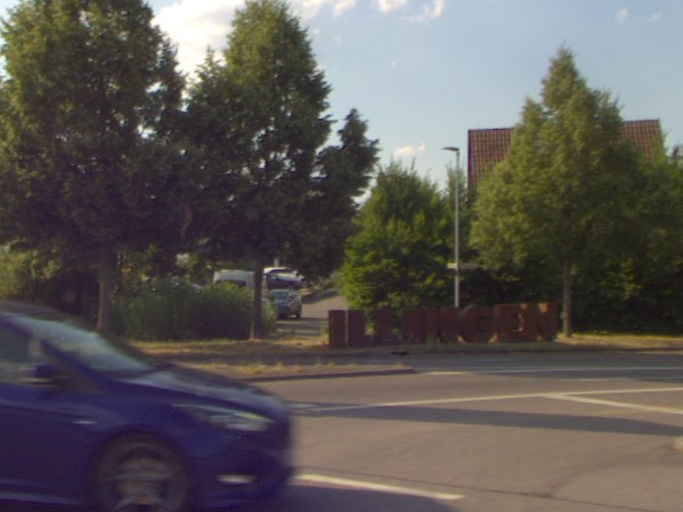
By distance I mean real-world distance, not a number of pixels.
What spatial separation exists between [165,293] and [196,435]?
2647 centimetres

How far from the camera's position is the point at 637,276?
35934mm

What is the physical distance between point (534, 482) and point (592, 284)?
28.7 m

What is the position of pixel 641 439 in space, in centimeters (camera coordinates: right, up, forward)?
(324, -197, 1155)

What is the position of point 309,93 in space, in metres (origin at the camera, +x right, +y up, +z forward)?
(-0.95, 4.24, 27.04)

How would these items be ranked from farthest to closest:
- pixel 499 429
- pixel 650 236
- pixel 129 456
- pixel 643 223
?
pixel 643 223
pixel 650 236
pixel 499 429
pixel 129 456

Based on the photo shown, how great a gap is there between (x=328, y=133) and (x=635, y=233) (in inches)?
384

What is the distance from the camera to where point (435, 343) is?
2650cm

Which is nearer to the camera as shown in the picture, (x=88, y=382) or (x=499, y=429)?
(x=88, y=382)

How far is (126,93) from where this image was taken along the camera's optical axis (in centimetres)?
2361

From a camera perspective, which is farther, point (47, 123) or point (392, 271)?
point (392, 271)

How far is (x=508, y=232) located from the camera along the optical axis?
29420 millimetres

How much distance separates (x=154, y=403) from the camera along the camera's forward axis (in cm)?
630

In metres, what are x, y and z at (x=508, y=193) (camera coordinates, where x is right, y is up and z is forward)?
(4.72, 1.73, 30.05)

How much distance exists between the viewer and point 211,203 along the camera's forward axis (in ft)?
77.7

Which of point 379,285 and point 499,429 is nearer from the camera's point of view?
point 499,429

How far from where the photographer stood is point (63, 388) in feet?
20.1

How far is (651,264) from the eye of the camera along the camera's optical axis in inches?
1176

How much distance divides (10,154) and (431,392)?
39.9 feet

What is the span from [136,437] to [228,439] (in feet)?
2.04

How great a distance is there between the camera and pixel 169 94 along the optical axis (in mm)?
24890

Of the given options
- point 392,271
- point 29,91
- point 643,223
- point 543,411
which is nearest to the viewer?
point 543,411

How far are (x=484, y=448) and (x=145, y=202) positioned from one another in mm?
14654
